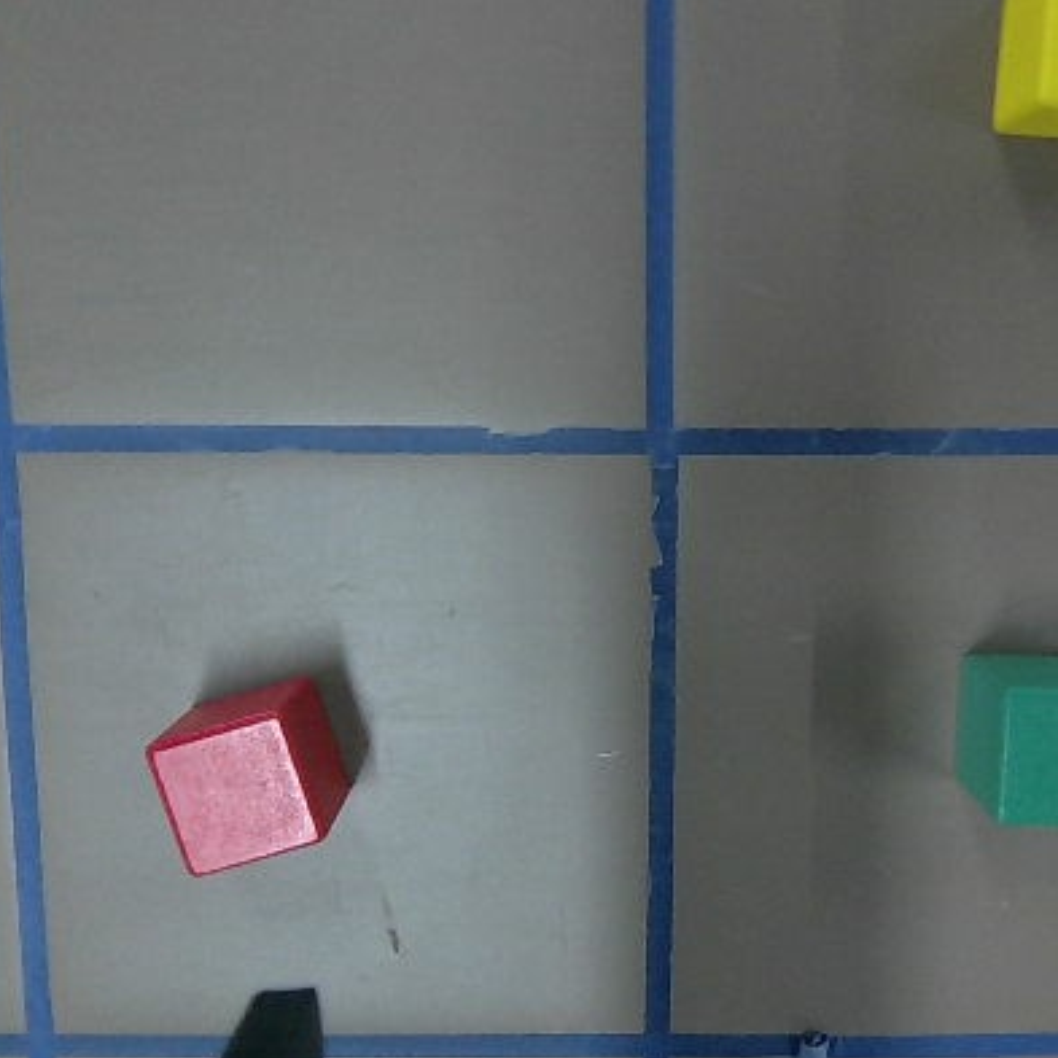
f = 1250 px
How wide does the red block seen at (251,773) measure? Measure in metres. 0.064
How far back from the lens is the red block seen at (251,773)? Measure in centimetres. 41.6
